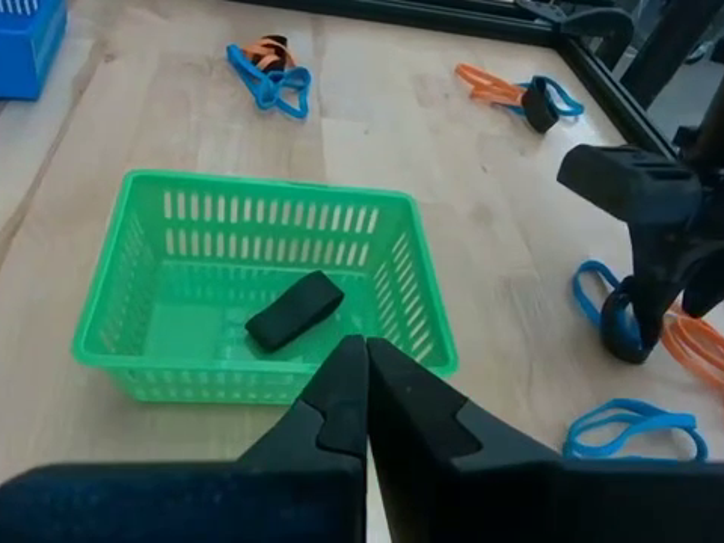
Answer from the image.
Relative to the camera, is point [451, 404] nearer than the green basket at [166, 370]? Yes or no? yes
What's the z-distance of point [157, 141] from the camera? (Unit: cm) 34.0 cm
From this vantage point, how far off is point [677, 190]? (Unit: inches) 8.9 in
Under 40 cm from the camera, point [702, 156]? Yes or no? yes
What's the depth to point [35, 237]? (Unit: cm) 26.2 cm
